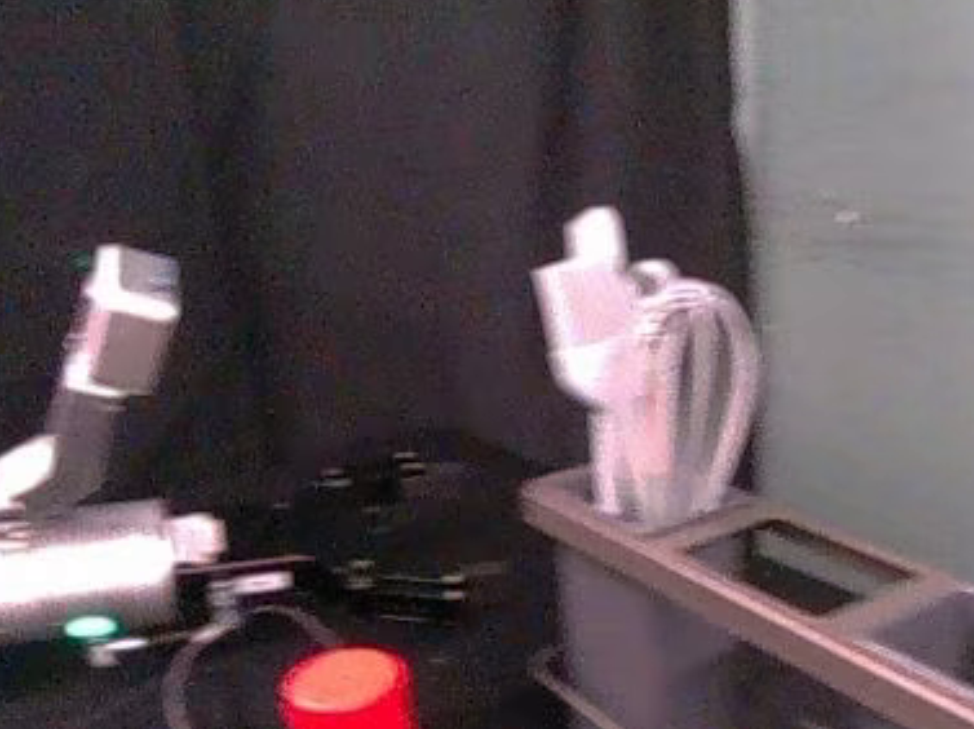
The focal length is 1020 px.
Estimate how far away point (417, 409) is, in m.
0.982
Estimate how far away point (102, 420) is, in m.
0.387
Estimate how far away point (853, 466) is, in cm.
98.7
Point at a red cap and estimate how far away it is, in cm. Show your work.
Pixel: (344, 699)
Edges: (285, 723), (410, 709)
Span in the image = sqrt((410 - 285)^2 + (723 - 709)^2) = 126 px
True span: about 3.1 cm
Depth = focal length * true span / span in the image = 1020 * 3.1 / 126 = 25.1 cm
